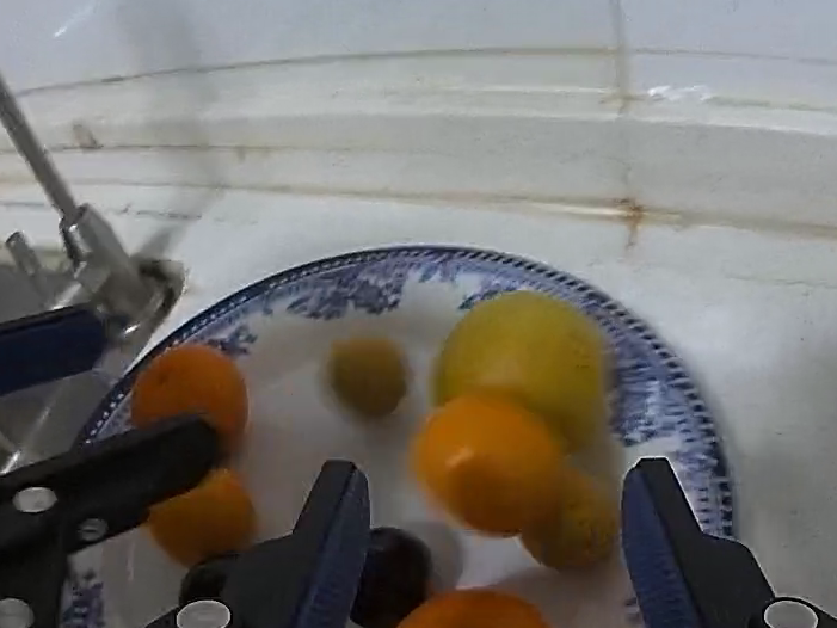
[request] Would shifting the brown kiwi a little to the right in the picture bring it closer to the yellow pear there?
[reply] Yes
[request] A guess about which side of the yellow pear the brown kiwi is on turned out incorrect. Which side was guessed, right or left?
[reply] Right
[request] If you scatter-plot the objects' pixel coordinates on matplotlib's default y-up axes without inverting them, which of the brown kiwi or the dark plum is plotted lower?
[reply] The brown kiwi
